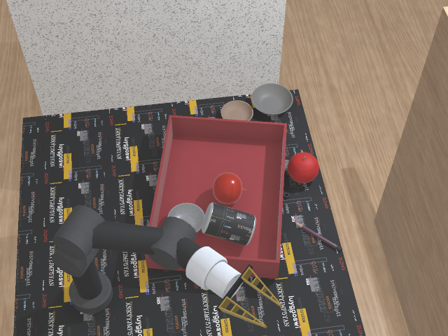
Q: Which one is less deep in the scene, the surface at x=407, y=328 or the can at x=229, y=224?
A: The can at x=229, y=224
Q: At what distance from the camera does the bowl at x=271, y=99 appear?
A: About 1.90 m
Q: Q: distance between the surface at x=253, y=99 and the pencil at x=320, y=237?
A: About 0.45 m
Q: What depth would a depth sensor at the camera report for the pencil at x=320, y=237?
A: About 1.64 m
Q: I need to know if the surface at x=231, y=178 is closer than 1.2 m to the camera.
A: No
